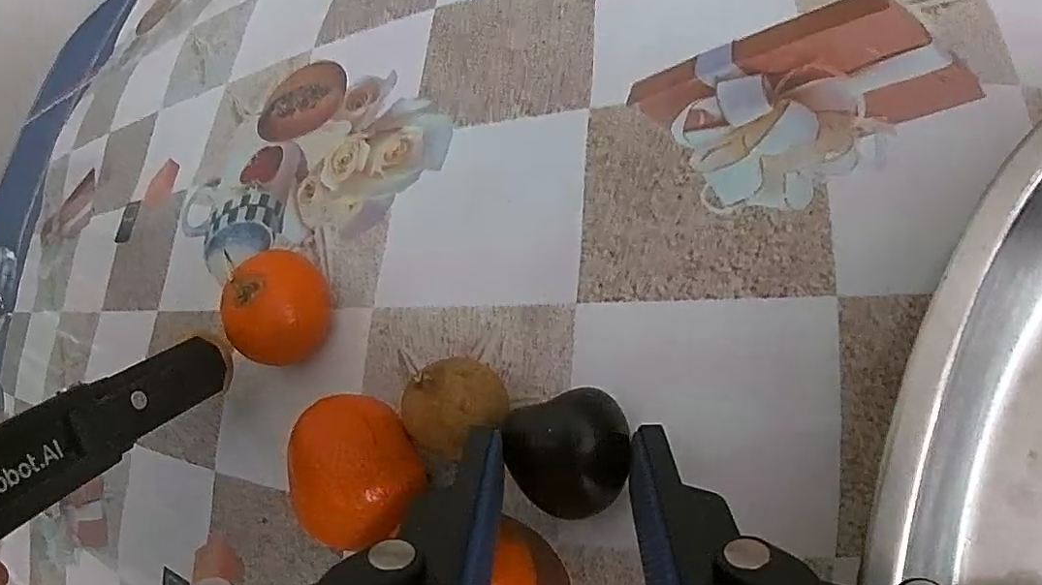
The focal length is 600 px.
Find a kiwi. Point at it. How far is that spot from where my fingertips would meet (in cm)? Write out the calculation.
Where the fingertips would meet: at (563, 454), depth ≈ 12.9 cm
Kiwi: at (457, 406), depth ≈ 13.4 cm
Ahead = object depth - fingertip depth = 13.4 - 12.9 = 0.5 cm
Right of the fingertips ≈ -2.5 cm
Down from the fingertips ≈ -1.0 cm
Distance = √(ahead² + right² + down²) = √(0.5² + (-2.5)² + (-1.0)²) = 2.7 cm
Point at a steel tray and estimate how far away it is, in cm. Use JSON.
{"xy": [999, 246], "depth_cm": 9.2}
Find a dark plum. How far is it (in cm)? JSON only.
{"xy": [568, 464], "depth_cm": 11.9}
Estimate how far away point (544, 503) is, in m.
0.12
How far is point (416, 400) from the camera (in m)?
0.14
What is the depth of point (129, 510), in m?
0.20
